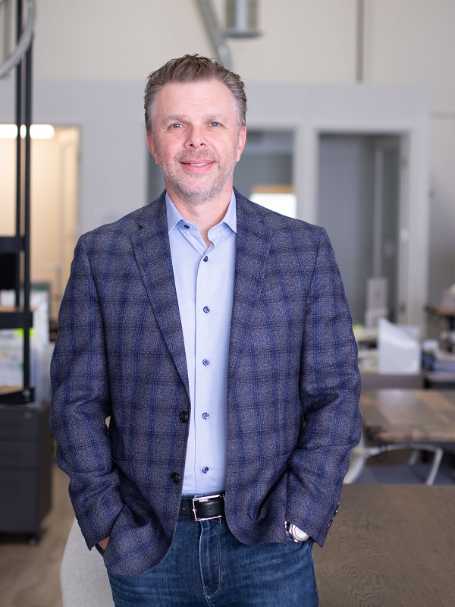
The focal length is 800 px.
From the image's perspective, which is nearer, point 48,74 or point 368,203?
point 48,74

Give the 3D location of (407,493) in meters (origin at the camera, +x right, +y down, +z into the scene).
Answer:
(0.48, 0.50, 2.11)

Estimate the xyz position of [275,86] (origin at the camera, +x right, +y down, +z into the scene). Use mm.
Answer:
(397, -1784, 6590)

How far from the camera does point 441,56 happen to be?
25.0 feet

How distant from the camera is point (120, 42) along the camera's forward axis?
23.9 ft

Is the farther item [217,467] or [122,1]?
[122,1]

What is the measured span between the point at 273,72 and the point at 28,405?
15.2 feet

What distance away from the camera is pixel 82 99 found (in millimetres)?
6445

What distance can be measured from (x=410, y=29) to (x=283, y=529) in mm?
7069

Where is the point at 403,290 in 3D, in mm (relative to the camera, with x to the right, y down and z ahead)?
(1488, -106, 6777)

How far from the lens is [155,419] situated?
1.42 meters

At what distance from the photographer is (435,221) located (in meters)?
7.84

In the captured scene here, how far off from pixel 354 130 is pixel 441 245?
1.83 metres

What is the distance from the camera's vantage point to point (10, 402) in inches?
125

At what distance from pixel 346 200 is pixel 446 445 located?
6045 mm

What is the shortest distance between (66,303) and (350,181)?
750 cm

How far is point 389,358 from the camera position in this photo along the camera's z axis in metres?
4.14

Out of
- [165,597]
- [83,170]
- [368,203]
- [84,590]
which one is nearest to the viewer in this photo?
[165,597]

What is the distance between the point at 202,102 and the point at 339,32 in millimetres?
6460

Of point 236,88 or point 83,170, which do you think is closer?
point 236,88

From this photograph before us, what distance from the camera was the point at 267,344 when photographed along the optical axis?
1.43 meters

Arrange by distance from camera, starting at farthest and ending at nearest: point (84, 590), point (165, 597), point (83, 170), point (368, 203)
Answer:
point (368, 203) > point (83, 170) > point (84, 590) > point (165, 597)

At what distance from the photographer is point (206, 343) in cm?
144
